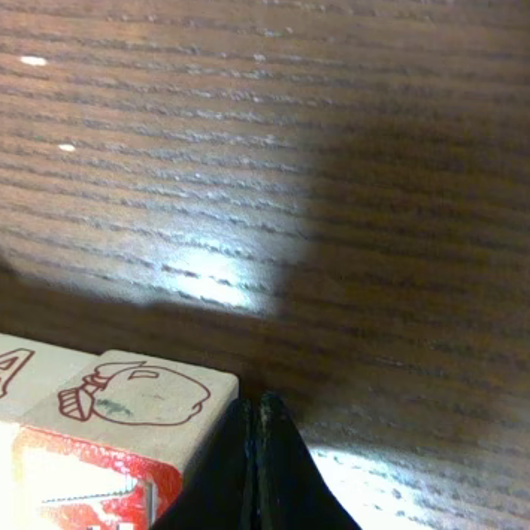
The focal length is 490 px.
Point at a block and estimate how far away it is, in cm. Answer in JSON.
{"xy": [108, 442], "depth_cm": 7.3}
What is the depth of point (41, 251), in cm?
10.2
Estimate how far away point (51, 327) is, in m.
0.106
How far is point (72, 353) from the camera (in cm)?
10.2
